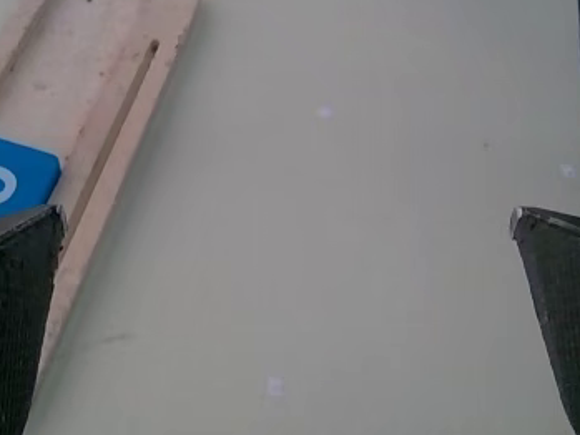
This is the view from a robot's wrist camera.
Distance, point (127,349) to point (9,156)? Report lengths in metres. about 0.066 m
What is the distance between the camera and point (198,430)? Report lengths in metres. about 0.169 m
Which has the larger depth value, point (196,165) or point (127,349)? point (196,165)
